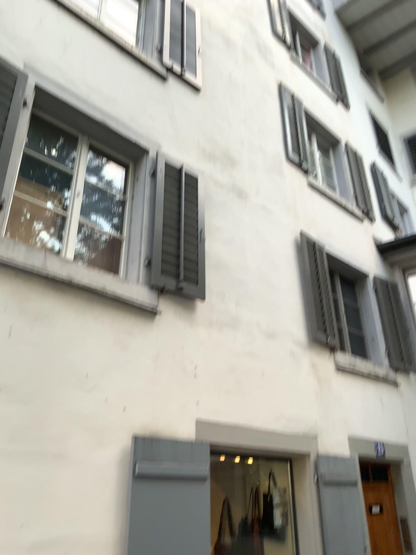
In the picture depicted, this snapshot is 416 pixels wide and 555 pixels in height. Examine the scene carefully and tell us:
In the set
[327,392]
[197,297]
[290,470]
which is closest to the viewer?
[197,297]

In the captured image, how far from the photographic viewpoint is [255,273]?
4.83 meters

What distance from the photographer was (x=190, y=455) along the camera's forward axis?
10.9ft

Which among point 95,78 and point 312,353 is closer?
point 95,78

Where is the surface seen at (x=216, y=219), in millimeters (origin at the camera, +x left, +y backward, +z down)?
(-78, -4645, -572)

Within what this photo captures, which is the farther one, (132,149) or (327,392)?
(327,392)

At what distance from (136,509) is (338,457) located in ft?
7.85

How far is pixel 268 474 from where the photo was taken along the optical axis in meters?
4.42

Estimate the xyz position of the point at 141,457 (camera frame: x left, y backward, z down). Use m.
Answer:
(0.45, -3.05, 1.20)

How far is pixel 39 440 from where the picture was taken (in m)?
2.71

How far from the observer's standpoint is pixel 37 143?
4090 mm

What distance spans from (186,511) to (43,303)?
1.71 meters

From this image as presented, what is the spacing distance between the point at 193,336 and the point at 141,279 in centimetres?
65

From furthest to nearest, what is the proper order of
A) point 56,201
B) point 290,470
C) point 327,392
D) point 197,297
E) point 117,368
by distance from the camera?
point 327,392 > point 290,470 > point 197,297 > point 56,201 > point 117,368

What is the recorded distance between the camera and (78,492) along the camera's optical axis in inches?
109

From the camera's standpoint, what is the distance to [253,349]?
436cm

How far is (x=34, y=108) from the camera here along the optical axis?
371 cm

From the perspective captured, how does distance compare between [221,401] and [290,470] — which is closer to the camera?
[221,401]

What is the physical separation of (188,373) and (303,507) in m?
1.78

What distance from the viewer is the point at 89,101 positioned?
3939 millimetres

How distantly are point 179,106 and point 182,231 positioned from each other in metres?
1.59

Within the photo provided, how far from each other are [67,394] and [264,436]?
1916mm

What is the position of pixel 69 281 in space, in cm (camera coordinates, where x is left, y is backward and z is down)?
(96, -319, 4)
